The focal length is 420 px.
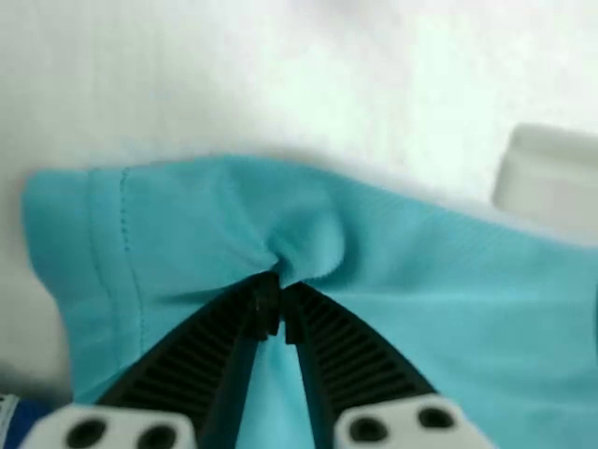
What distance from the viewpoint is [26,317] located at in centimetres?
13.8

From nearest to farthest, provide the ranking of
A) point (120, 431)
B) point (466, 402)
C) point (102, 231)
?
point (120, 431) < point (102, 231) < point (466, 402)

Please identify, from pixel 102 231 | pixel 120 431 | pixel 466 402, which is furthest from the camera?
pixel 466 402

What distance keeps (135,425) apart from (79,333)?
74 mm

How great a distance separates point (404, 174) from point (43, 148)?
0.113 meters

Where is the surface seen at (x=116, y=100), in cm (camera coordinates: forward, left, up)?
(12.2, 5.3, 3.6)

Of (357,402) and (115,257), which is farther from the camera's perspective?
(115,257)

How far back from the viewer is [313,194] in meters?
0.130

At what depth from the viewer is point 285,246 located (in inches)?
5.19

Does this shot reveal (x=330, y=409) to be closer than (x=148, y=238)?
Yes

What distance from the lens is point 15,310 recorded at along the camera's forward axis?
0.449ft

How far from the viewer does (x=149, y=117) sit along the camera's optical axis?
0.125 m

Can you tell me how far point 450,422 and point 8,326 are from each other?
13.7 centimetres

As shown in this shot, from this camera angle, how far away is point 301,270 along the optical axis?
0.435ft

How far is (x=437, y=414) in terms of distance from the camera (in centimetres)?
7.7

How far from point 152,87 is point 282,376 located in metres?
0.100

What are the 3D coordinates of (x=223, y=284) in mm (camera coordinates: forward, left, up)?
(132, 24, -19)

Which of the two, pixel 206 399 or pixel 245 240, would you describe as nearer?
pixel 206 399

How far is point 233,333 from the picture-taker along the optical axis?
0.105 metres

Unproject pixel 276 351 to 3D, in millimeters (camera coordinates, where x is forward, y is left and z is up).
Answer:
(138, 8, -42)

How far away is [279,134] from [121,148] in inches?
1.89

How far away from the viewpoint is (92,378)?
0.448ft

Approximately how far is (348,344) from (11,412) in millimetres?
109
